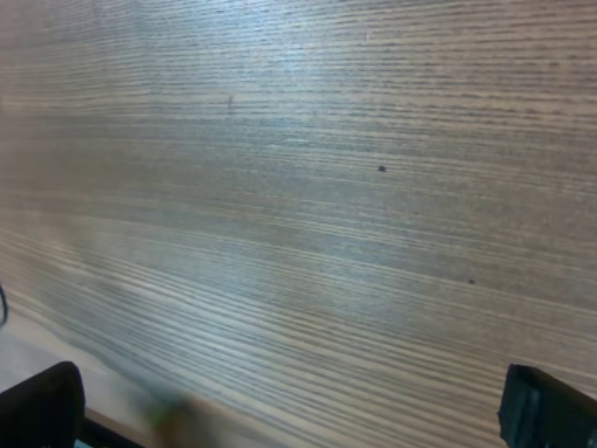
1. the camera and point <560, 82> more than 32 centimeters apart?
Nope.
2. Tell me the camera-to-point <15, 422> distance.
7.2 centimeters.
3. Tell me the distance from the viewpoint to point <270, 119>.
25.4 centimeters.
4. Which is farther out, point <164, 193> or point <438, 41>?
Point <164, 193>.
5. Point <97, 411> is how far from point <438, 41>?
50.6 centimeters.
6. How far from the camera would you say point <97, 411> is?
49.5 centimeters.
